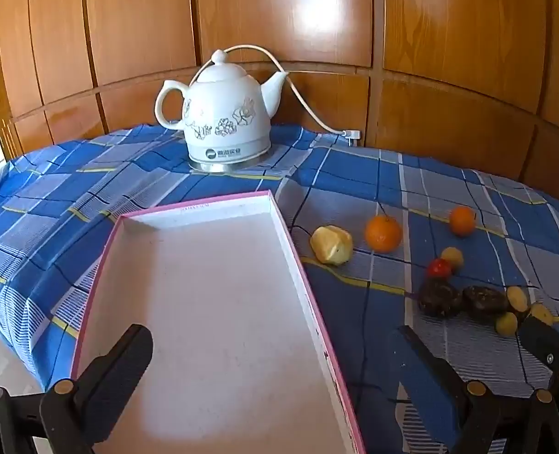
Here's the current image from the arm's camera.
Input: How far off is point <127, 192> from whoever took this picture?
Output: 38.5 cm
Input: How far off is point <421, 357> from whoever took this picture?
Output: 7.4 cm
Input: How far off is point <402, 316> from whoever took this picture?
Output: 22.4 cm
Input: How far off is point <321, 111> from whoever took this picture?
Output: 55.3 cm
Input: How far off is point <484, 165> from whoever took this picture?
Output: 49.0 cm
Input: How far off is point <196, 365> from whoever took this picture?
Output: 18.7 cm
Input: What is the direct line distance between point <433, 184> and point <196, 365>?
Output: 43.7 cm
